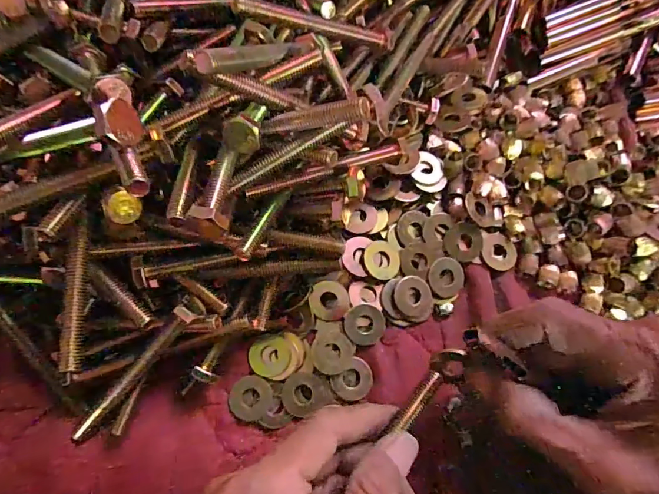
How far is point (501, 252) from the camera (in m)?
0.28
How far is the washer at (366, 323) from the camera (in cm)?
25.6
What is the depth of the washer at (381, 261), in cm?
26.3
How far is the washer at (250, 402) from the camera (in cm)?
24.5
